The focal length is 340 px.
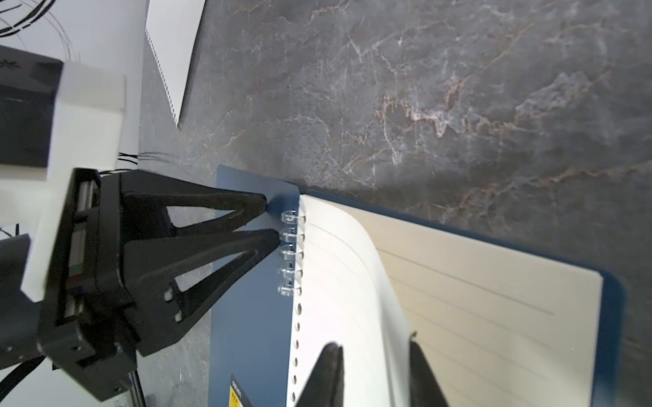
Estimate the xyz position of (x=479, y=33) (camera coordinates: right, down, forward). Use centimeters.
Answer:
(5.3, -5.5, 10.7)

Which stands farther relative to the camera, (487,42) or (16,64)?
(16,64)

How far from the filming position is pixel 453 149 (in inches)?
4.69

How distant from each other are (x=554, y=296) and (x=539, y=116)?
1.97 inches

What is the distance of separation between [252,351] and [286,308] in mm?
63

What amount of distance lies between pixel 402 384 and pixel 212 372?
244 millimetres

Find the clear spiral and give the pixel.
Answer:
(289, 251)

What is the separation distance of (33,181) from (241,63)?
168 millimetres

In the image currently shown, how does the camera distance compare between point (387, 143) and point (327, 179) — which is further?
point (327, 179)

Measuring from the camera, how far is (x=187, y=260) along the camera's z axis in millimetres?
185

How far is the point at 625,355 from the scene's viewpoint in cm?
8.2

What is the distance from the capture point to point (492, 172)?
0.352ft

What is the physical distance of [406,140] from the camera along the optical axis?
13.8 cm

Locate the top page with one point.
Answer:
[351,278]

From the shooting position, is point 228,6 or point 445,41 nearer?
point 445,41

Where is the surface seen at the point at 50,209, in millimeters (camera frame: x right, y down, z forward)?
(-105, 1, 148)

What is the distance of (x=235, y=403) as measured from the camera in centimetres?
29.9

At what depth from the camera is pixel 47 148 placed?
13.2 centimetres

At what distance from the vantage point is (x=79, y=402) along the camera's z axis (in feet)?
2.595
